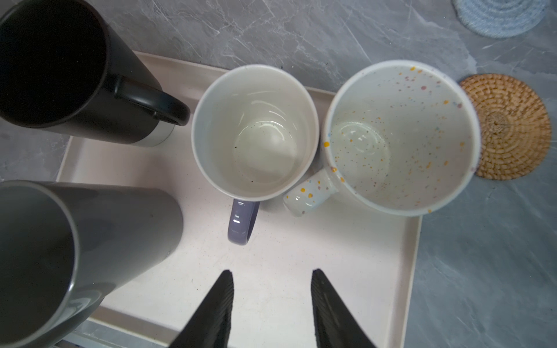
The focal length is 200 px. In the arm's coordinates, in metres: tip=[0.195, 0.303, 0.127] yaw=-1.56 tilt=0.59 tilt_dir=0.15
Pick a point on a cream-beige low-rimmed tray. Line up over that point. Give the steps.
Cream-beige low-rimmed tray: pixel (301, 241)
Where the gripper would land: (279, 232)
Gap right in the picture ≈ 0.023 m
Gap up in the picture ≈ -0.008 m
Picture right, in the arm's axes = (cos(yaw), sin(yaw)) = (cos(-1.56), sin(-1.56)) = (0.011, -1.000)
Picture up, in the arm's axes = (-sin(yaw), cos(yaw)) = (1.000, 0.011)
Move = gap right × picture right + gap up × picture up = 0.023 × (0.011, -1.000) + (-0.008) × (1.000, 0.011) = (-0.008, -0.023) m
Target = tip + move = (0.195, 0.303) + (-0.008, -0.023) = (0.187, 0.280) m
Distance to move = √((-0.008)² + (-0.023)²) = 0.024 m
Lined up to begin with (within 0.02 m)? 0.024 ≥ 0.02, so no
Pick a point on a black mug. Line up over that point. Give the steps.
Black mug: pixel (51, 60)
Where the gripper would land: (279, 232)
Gap right in the picture ≈ -0.181 m
Gap up in the picture ≈ 0.140 m
Picture right, in the arm's axes = (cos(yaw), sin(yaw)) = (cos(-1.56), sin(-1.56)) = (0.011, -1.000)
Picture up, in the arm's axes = (-sin(yaw), cos(yaw)) = (1.000, 0.011)
Move = gap right × picture right + gap up × picture up = -0.181 × (0.011, -1.000) + 0.140 × (1.000, 0.011) = (0.138, 0.183) m
Target = tip + move = (0.195, 0.303) + (0.138, 0.183) = (0.333, 0.486) m
Distance to move = √(0.138² + 0.183²) = 0.229 m
Lined up to begin with (within 0.02 m)? 0.229 ≥ 0.02, so no
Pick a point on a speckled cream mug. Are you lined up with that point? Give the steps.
Speckled cream mug: pixel (400, 135)
Where the gripper would land: (279, 232)
Gap right in the picture ≈ 0.113 m
Gap up in the picture ≈ 0.087 m
Picture right, in the arm's axes = (cos(yaw), sin(yaw)) = (cos(-1.56), sin(-1.56)) = (0.011, -1.000)
Picture up, in the arm's axes = (-sin(yaw), cos(yaw)) = (1.000, 0.011)
Move = gap right × picture right + gap up × picture up = 0.113 × (0.011, -1.000) + 0.087 × (1.000, 0.011) = (0.088, -0.112) m
Target = tip + move = (0.195, 0.303) + (0.088, -0.112) = (0.283, 0.191) m
Distance to move = √(0.088² + (-0.112)²) = 0.142 m
Lined up (within 0.02 m)? 0.142 ≥ 0.02, so no
